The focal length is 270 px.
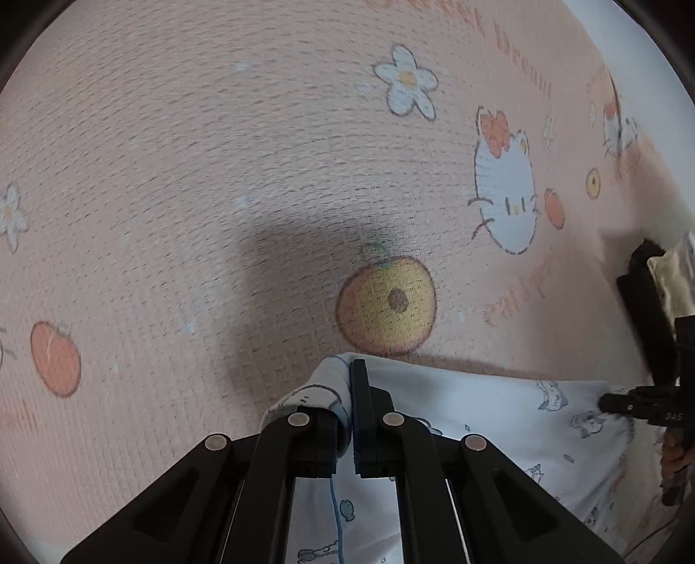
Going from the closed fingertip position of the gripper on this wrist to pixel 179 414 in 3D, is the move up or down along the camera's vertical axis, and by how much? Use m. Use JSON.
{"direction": "down", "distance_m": 0.029}

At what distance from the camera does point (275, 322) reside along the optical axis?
13.4cm

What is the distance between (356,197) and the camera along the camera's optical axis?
135 mm

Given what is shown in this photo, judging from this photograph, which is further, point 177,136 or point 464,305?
point 464,305

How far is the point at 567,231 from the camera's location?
28.2cm

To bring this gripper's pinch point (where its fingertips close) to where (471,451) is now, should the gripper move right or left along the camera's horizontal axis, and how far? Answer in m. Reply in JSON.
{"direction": "right", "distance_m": 0.036}

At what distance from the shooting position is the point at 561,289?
0.228 meters

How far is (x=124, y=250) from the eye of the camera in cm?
10.3

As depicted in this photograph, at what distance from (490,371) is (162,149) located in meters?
0.239

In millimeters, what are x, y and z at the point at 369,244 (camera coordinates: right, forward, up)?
(13, 143, 28)

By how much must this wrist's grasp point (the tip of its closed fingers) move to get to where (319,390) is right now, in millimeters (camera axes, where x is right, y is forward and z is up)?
(-9, -36, 0)

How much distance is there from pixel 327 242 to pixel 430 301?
0.240ft

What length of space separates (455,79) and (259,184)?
0.160m

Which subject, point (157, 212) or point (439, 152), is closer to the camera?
point (157, 212)

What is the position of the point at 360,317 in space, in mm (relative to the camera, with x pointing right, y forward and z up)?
(9, 145, -11)

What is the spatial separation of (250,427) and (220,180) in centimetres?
12.5

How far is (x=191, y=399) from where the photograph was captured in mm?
118

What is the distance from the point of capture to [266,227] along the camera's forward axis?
0.125 metres

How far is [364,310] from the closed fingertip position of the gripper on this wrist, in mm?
33

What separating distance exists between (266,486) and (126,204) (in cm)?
13.8

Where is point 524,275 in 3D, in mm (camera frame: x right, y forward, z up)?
(167, 208, 20)

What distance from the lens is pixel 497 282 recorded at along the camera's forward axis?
18.7 centimetres

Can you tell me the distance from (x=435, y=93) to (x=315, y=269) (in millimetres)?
143

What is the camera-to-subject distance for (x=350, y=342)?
14.4 cm

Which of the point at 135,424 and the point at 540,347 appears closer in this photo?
the point at 135,424
